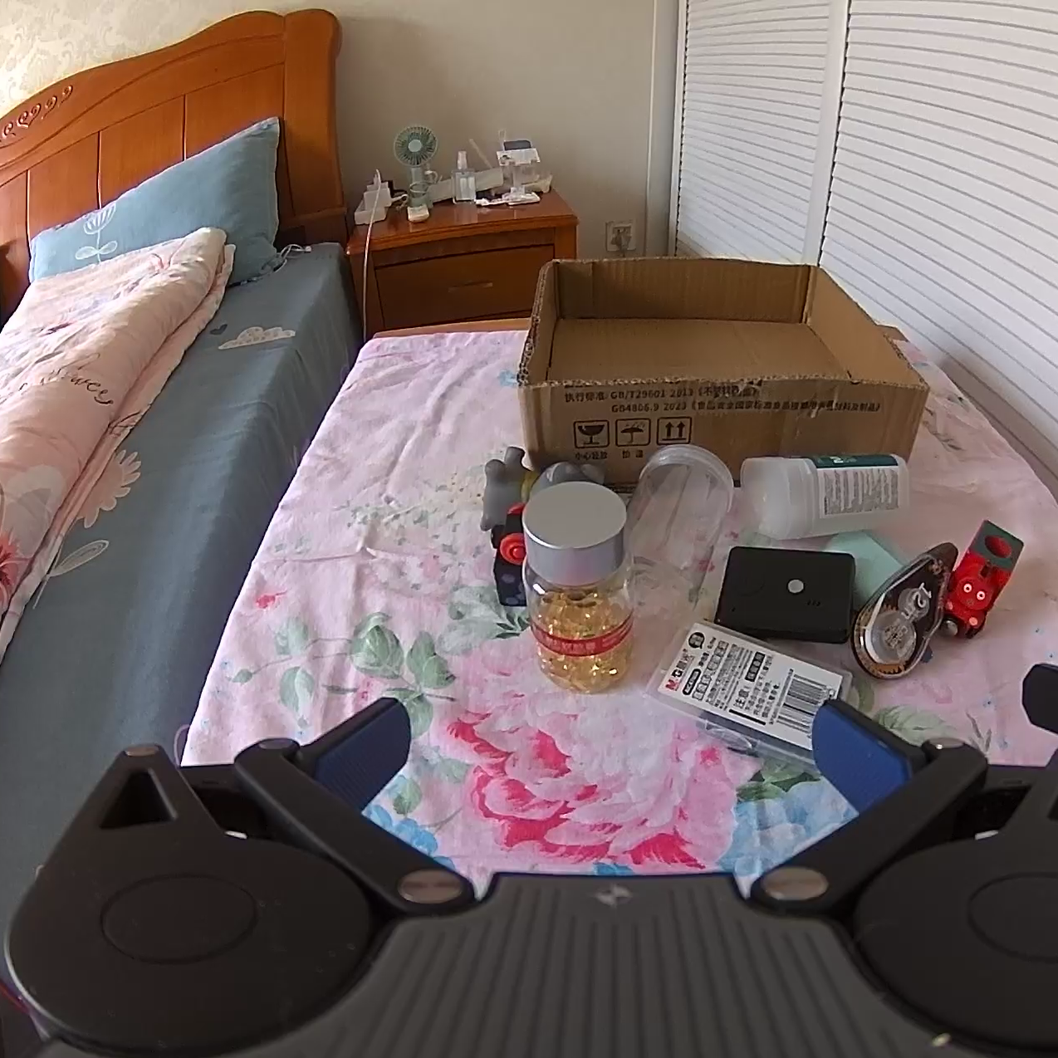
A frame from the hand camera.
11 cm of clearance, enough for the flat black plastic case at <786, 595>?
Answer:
yes
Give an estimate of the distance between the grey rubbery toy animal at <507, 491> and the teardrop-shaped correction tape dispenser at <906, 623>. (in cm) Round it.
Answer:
22 cm
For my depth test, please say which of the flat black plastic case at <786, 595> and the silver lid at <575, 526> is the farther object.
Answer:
the flat black plastic case
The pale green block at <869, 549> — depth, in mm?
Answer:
320 mm
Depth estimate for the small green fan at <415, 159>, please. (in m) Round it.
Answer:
1.13 m
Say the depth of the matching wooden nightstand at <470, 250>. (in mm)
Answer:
1120 mm
